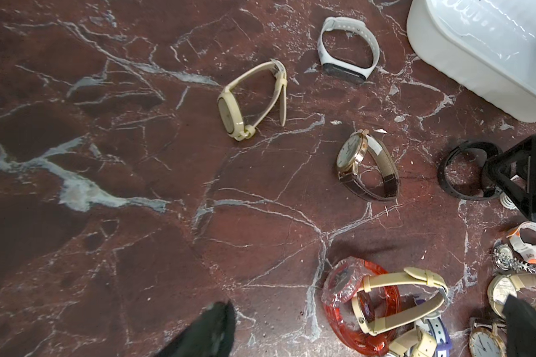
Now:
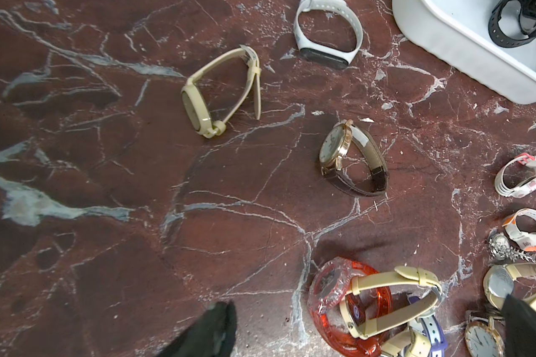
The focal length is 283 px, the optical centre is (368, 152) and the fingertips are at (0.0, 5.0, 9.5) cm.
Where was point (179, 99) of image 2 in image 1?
[215, 105]
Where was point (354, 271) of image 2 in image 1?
[365, 270]
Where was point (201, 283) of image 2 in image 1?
[225, 273]
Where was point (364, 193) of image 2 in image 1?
[377, 198]
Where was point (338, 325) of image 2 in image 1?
[348, 322]
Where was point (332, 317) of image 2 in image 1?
[343, 313]
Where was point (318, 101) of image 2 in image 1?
[336, 112]
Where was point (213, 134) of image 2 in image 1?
[243, 137]
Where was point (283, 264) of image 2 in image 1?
[299, 260]
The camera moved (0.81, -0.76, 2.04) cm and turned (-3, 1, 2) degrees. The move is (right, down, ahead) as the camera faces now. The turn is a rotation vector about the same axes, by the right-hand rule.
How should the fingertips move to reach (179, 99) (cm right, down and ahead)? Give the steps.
Match in image 1: (215, 105)
Lens distortion: small
Corrected for the turn = (215, 105) rotated by (3, -1, -2) degrees = (205, 95)
Disparity in x = 205 − 179 = 26 px
Pixels from centre = 205 − 368 = -163 px
Depth = (focal length × move right − pixels from centre × move ahead) / disparity = (283 × 0.81 − (-163) × 2.04) / 26 = (229.23 − (-332.52)) / 26 = 561.75 / 26 = 21.6 cm
Right of the camera ≈ -14.4 cm
Down from the camera ≈ -3.8 cm
From the fingertips = (right, down, depth) − fingertips = (-14.4, -3.8, 21.6) − (0.0, 5.0, 9.5) = (-14.4, -8.8, 12.1) cm
Between the fingers? no
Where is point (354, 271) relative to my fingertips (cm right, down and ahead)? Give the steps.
Match in image 1: (365, 270)
Lens distortion: small
Corrected for the turn = (365, 270) rotated by (3, -1, -2) degrees = (364, 253)
Disparity in y = 253 − 271 = -18 px
Pixels from centre = 253 − 152 = 101 px
Depth = (focal length × move down − pixels from centre × move ahead) / disparity = (283 × (-0.76) − 101 × 2.04) / (-18) = (-215.08 − 206.04) / (-18) = -421.12 / (-18) = 23.4 cm
Right of the camera ≈ -1.1 cm
Down from the camera ≈ 9.2 cm
From the fingertips = (right, down, depth) − fingertips = (-1.1, 9.2, 23.4) − (0.0, 5.0, 9.5) = (-1.1, 4.2, 13.9) cm
Between the fingers? no
